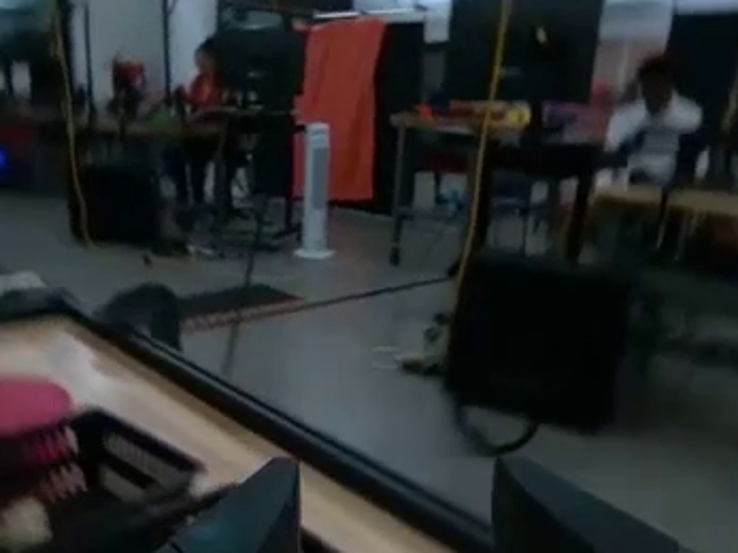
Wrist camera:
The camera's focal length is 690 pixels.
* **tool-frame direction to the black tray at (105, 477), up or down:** Down
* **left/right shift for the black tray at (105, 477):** Left: 15.0 cm
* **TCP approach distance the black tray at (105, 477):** 28.0 cm
